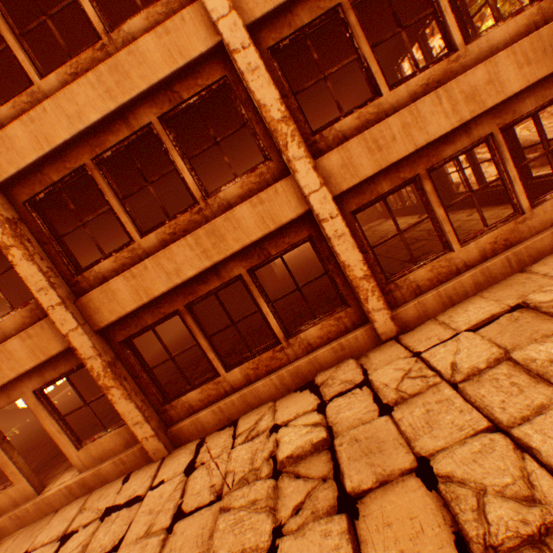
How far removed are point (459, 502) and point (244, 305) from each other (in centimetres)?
890

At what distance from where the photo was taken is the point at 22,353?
5.25 metres

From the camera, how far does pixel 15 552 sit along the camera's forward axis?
16.6ft

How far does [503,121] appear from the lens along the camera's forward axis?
473cm

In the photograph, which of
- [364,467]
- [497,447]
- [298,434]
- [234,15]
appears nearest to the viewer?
[497,447]

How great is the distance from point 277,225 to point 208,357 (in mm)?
2898

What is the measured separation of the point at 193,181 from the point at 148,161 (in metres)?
3.48

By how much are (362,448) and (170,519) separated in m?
2.90

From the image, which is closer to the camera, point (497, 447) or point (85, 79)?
point (497, 447)

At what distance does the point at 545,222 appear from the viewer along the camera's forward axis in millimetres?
5000

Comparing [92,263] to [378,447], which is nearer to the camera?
[378,447]

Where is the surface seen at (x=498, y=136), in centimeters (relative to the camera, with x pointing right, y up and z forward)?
(382, 242, 477)

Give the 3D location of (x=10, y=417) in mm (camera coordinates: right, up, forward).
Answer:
(-14189, -7544, 14766)

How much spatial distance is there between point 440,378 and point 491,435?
38.4 inches

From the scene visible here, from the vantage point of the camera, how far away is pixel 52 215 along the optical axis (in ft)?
24.2

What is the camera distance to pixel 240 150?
10484mm

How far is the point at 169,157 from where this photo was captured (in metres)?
4.87

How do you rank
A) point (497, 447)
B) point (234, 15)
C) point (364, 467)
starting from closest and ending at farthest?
point (497, 447)
point (364, 467)
point (234, 15)

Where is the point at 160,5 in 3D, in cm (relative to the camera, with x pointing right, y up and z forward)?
(-187, 436, 445)

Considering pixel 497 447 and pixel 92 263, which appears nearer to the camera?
pixel 497 447

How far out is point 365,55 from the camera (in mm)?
4566

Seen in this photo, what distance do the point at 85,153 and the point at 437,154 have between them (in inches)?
241

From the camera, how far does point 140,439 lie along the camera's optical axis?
211 inches
